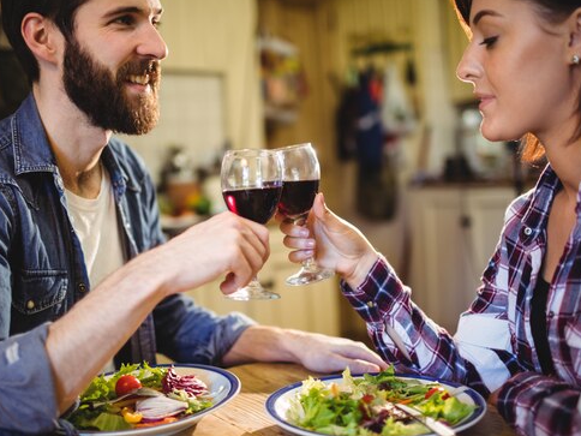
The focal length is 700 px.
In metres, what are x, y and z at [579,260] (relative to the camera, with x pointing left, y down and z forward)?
(-0.45, 0.07, 1.10)

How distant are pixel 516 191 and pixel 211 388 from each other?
10.1 ft

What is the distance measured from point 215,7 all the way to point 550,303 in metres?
3.73

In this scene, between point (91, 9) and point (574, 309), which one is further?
point (91, 9)

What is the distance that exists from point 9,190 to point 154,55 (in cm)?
47

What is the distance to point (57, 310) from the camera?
145cm

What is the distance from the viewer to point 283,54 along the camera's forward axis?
499 cm

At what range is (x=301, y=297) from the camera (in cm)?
407

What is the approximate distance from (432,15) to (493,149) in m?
1.24

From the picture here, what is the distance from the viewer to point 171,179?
161 inches

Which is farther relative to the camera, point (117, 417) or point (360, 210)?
point (360, 210)

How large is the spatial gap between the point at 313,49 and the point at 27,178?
15.7 feet

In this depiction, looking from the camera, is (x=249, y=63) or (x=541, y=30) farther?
(x=249, y=63)

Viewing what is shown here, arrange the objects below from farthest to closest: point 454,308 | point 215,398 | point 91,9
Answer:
point 454,308 → point 91,9 → point 215,398

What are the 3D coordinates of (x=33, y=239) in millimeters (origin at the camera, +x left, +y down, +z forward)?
(508, 43, 1370)

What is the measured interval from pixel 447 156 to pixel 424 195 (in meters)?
0.61

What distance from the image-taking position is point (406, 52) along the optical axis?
573 centimetres

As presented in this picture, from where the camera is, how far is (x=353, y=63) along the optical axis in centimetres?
590

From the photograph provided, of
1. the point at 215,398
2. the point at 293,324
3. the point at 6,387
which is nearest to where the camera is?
the point at 6,387

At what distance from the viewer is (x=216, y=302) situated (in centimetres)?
367

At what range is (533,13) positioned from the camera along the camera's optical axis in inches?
45.9

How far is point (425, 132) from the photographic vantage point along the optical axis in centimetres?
582

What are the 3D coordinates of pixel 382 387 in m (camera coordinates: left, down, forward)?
(-0.16, 0.29, 1.19)
